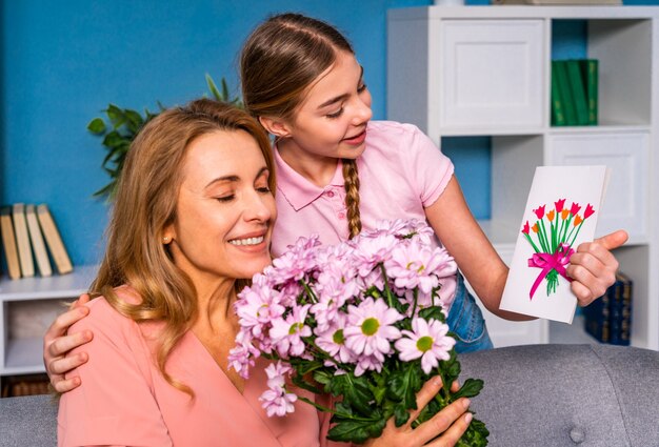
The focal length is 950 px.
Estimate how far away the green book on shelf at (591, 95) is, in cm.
379.7
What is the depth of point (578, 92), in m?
3.785
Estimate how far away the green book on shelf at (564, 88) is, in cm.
377.5
